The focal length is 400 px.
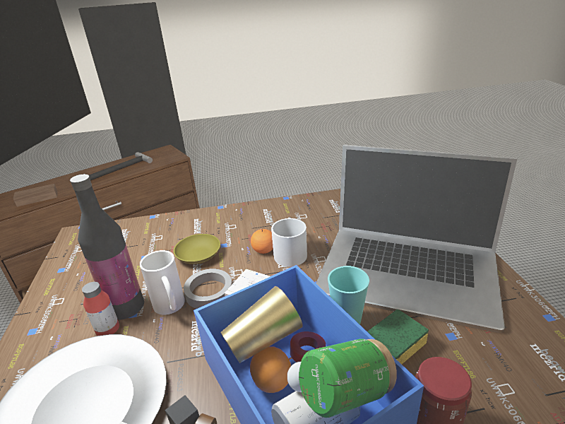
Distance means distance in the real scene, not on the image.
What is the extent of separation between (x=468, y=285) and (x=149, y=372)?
0.634 meters

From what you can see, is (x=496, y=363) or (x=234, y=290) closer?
(x=496, y=363)

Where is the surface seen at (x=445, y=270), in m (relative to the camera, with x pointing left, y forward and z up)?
(-0.350, 0.862, -0.125)

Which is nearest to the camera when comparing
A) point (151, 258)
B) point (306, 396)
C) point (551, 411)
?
point (306, 396)

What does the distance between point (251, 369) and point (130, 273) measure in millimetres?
320

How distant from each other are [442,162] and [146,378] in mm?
719

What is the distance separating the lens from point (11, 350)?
761 millimetres

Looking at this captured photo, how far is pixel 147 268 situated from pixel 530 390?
0.704 m

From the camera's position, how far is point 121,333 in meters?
0.779

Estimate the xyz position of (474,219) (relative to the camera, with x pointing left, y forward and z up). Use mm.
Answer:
(-426, 890, -16)

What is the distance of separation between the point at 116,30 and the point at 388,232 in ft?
7.490

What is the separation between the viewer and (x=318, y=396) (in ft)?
1.620

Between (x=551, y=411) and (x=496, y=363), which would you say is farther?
(x=496, y=363)

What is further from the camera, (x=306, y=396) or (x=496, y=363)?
(x=496, y=363)

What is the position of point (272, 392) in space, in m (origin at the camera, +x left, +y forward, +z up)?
(0.016, 0.626, -0.282)

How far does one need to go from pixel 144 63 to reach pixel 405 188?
7.317 ft

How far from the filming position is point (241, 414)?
574 mm

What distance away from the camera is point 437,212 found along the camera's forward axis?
35.91 inches

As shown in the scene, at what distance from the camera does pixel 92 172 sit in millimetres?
1784

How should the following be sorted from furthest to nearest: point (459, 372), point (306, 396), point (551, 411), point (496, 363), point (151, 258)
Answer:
point (151, 258)
point (496, 363)
point (551, 411)
point (459, 372)
point (306, 396)

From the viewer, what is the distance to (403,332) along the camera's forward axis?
696 millimetres

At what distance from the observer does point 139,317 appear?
0.813 metres

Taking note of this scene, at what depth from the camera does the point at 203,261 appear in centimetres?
93.0
